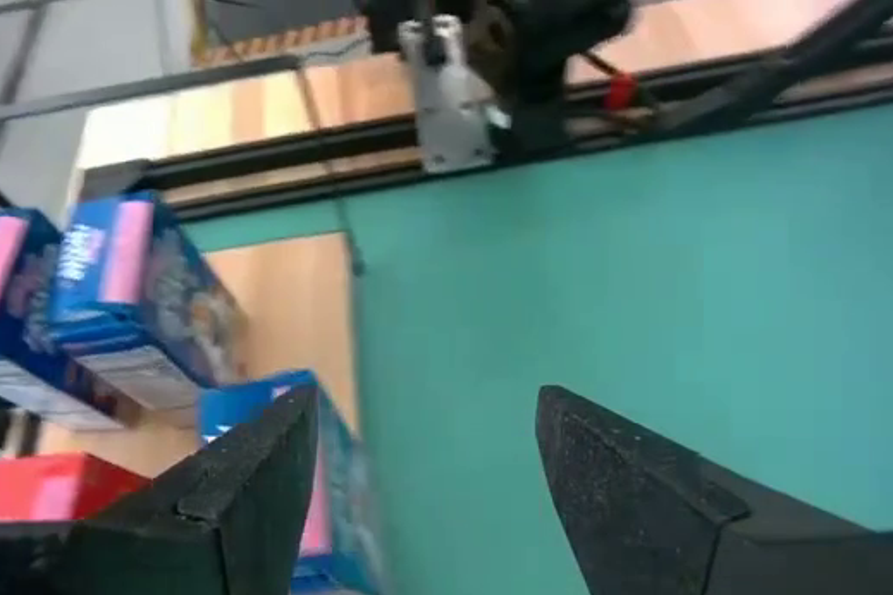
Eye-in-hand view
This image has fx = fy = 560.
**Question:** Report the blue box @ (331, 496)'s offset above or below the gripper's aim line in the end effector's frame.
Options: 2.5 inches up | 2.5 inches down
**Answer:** 2.5 inches down

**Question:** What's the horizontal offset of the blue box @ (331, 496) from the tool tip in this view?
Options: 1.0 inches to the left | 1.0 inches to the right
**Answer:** 1.0 inches to the left

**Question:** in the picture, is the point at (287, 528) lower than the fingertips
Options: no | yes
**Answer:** yes

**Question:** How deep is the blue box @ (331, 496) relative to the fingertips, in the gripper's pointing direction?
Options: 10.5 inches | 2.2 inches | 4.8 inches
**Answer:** 2.2 inches

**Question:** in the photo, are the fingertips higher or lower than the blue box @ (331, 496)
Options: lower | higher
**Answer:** higher

